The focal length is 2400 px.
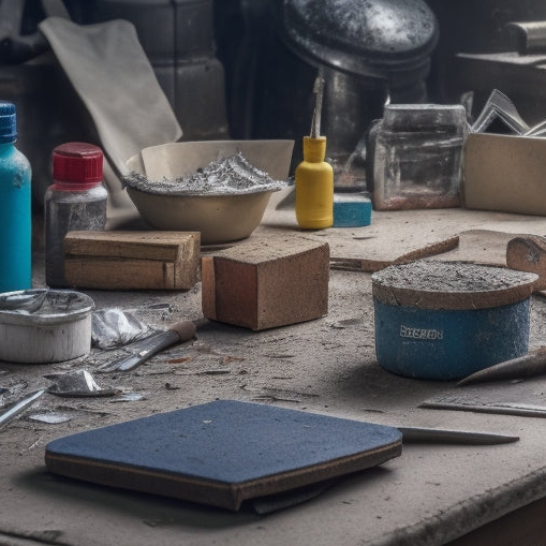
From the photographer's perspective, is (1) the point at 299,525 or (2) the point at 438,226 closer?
(1) the point at 299,525

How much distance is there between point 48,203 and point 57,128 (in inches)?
53.5

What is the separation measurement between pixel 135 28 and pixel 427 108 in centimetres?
143

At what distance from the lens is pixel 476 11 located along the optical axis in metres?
7.11

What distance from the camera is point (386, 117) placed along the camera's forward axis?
4802 millimetres

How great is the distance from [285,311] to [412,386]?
48 cm

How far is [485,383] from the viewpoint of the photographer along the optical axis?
3.07 meters

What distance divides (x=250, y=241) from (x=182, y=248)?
221 millimetres

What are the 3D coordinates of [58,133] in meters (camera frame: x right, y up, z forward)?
(-0.47, 0.30, 5.22)

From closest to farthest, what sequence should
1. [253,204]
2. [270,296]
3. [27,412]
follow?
[27,412] < [270,296] < [253,204]

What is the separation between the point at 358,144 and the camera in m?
5.62

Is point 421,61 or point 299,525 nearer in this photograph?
point 299,525

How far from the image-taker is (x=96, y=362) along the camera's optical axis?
320 centimetres

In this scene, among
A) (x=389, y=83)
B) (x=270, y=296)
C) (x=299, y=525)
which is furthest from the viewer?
(x=389, y=83)

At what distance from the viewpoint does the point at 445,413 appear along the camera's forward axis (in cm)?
288

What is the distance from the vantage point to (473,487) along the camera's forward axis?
2.44 metres

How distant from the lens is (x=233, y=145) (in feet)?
15.3

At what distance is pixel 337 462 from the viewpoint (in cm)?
239

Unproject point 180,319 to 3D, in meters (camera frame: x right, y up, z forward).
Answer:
(-0.14, -0.07, 3.57)

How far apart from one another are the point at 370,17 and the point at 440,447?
3.29 m

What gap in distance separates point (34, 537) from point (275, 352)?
3.68 ft

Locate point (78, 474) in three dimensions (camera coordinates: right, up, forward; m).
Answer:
(-0.20, -0.20, 2.43)

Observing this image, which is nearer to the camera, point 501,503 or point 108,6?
point 501,503
